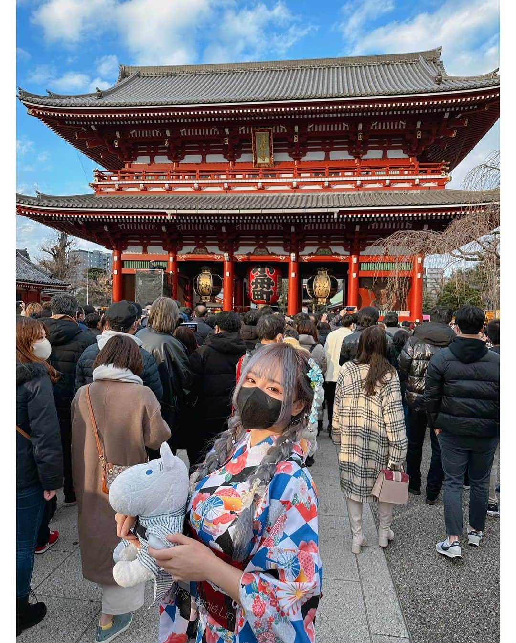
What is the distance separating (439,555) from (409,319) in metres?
9.22

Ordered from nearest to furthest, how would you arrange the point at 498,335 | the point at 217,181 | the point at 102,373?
the point at 102,373 → the point at 498,335 → the point at 217,181

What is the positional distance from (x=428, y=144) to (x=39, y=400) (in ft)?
43.5

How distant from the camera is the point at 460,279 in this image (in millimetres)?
7688

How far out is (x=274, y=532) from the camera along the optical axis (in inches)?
45.5

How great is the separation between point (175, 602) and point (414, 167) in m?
13.1

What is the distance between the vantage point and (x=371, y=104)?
35.0 feet

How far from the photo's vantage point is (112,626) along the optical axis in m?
2.33

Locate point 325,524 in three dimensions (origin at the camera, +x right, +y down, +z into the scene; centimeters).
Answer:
(69, 210, 373)

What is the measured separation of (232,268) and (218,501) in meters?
11.8

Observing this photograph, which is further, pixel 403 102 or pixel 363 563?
pixel 403 102

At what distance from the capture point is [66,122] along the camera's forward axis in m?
12.8

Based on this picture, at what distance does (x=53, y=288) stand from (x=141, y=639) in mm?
26006

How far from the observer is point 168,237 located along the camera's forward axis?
12703 millimetres

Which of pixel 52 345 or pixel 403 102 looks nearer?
pixel 52 345

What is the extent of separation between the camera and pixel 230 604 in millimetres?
1297

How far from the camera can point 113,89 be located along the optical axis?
51.4 ft

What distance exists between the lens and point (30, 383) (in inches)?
89.8

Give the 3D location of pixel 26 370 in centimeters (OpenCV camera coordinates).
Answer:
(-145, 31, 226)

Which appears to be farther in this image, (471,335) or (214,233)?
(214,233)

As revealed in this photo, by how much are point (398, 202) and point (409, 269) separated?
7.00 ft

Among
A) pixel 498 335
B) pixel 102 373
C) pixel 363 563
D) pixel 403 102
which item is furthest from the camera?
pixel 403 102

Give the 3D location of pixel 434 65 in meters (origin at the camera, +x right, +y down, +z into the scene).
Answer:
(7.64, -11.07, 15.59)
